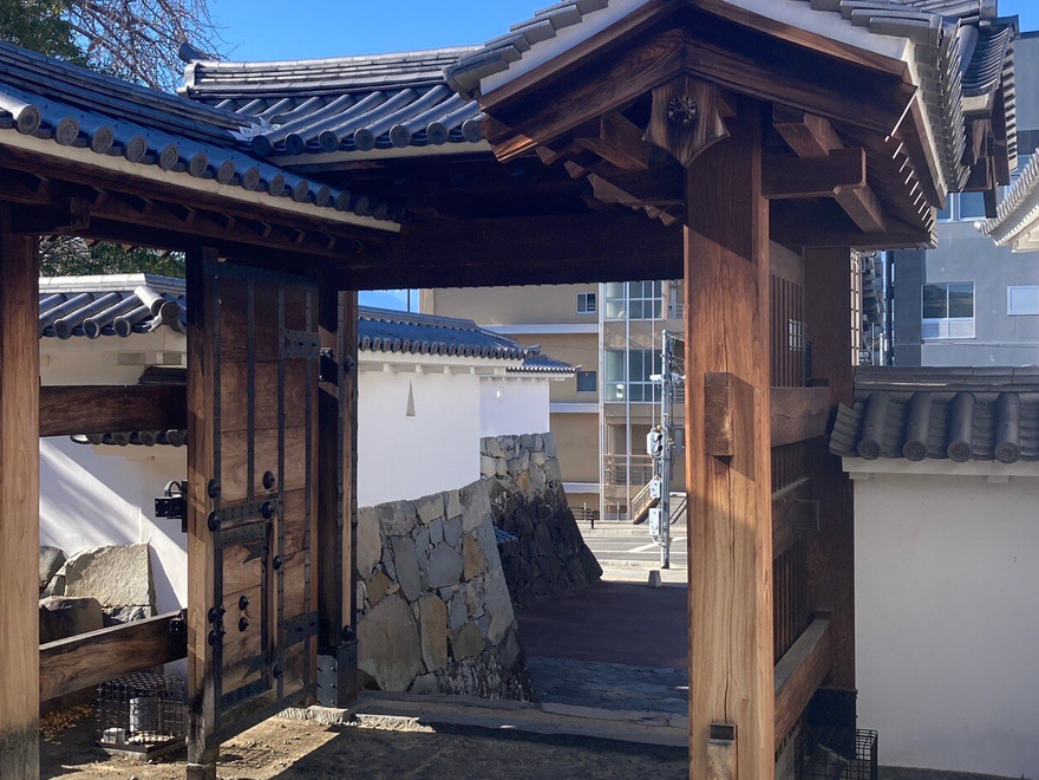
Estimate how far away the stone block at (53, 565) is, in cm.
849.2
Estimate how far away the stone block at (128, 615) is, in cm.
806.2
